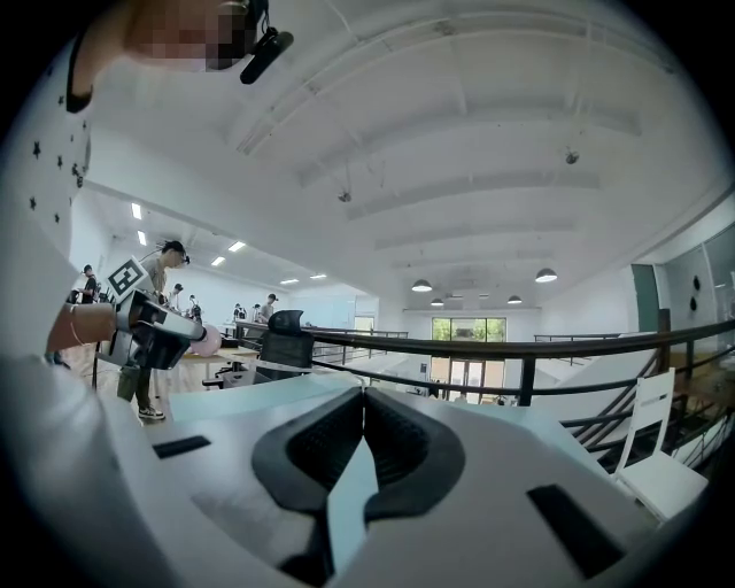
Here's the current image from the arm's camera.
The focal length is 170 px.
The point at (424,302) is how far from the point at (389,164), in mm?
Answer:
5043 millimetres.
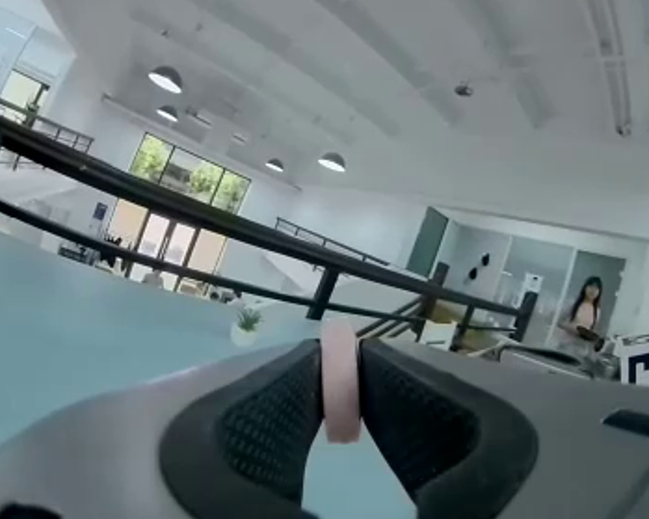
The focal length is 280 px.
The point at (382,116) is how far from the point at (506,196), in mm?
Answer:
2833 millimetres.
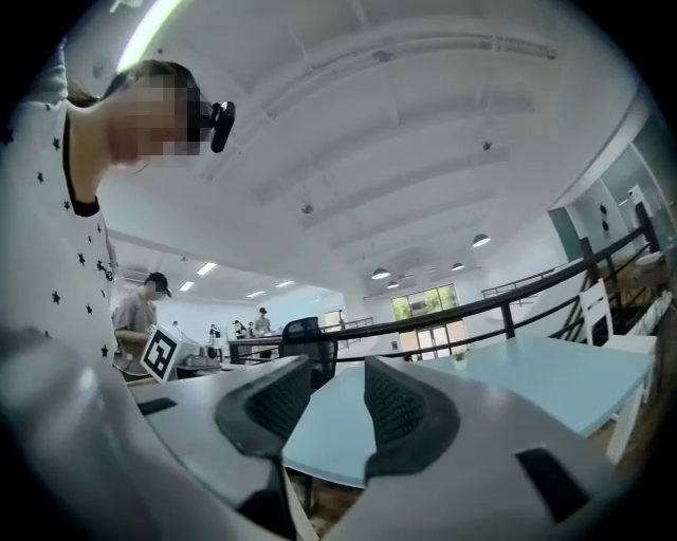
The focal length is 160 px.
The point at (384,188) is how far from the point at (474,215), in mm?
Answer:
3639 millimetres.
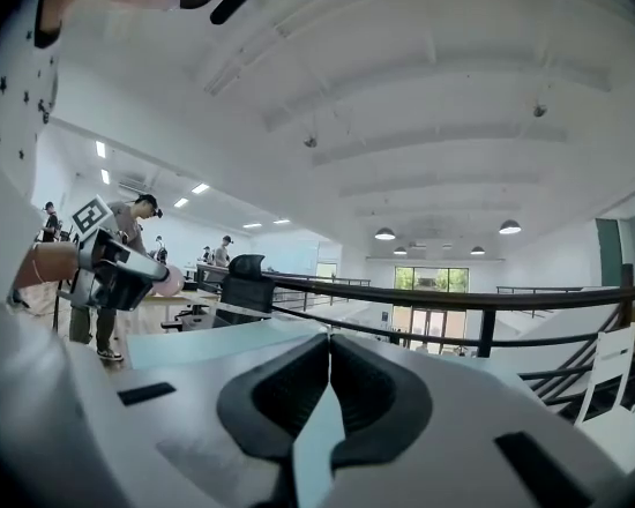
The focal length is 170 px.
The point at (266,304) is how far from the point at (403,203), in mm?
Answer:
5120 millimetres.
